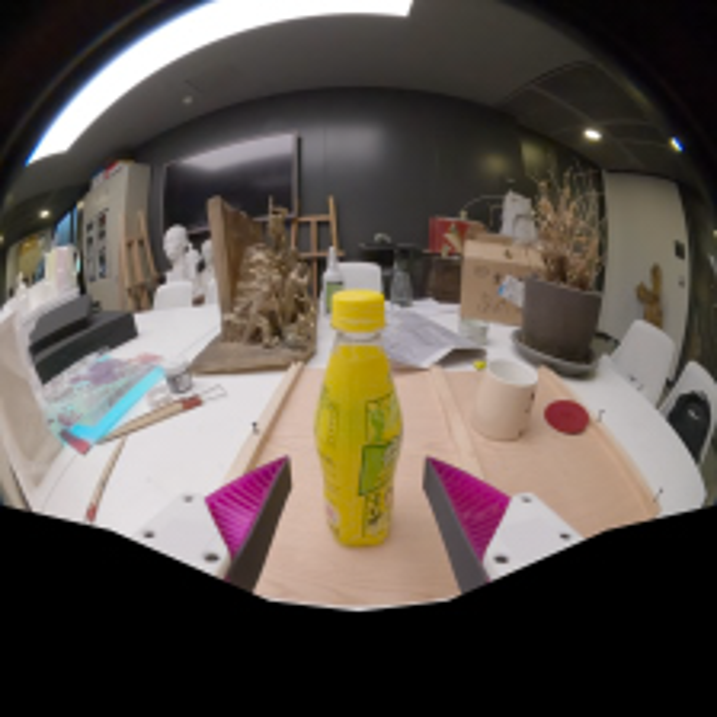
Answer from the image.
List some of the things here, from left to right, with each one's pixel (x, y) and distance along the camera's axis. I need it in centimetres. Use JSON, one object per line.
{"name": "wooden easel", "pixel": [139, 273], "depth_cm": 200.6}
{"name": "white chair", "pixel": [171, 296], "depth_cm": 159.4}
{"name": "white plaster bust", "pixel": [174, 241], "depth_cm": 194.9}
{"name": "small glass jar", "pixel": [177, 372], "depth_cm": 46.2}
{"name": "brown driftwood sculpture", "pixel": [264, 286], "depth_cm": 59.9}
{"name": "wooden easel", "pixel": [315, 254], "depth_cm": 235.2}
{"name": "white chair", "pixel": [353, 273], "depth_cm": 183.5}
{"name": "wooden drawing board", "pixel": [353, 574], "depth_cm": 19.3}
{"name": "yellow plastic bottle", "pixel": [356, 420], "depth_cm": 16.3}
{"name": "cardboard box", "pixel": [488, 260], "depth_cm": 81.3}
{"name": "white mug", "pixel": [504, 398], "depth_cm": 33.4}
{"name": "potted dried plant", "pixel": [561, 312], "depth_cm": 49.7}
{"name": "red round coaster", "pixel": [564, 417], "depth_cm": 37.2}

